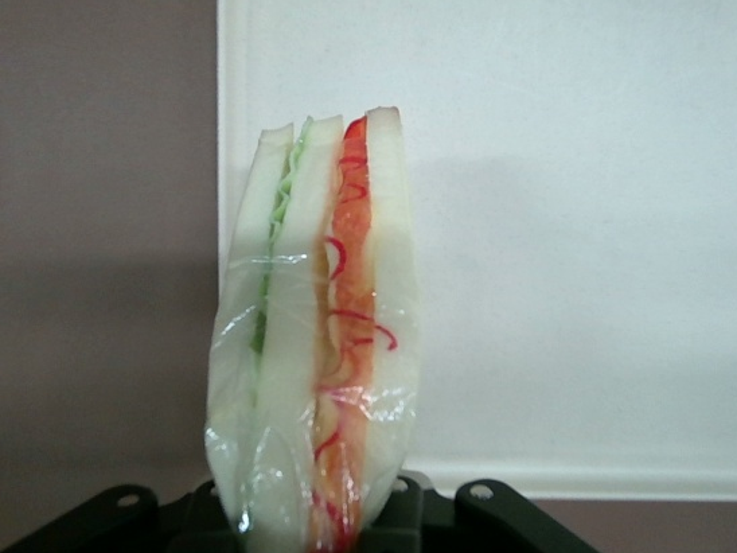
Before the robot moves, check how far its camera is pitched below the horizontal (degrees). 81 deg
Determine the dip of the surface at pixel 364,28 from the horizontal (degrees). 0 deg
